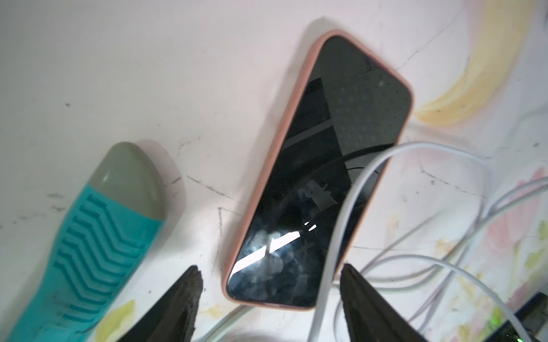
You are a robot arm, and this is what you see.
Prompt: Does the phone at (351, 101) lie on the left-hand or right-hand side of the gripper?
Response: Pretty sure it's right.

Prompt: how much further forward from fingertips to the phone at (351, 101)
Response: Approximately 42 millimeters.

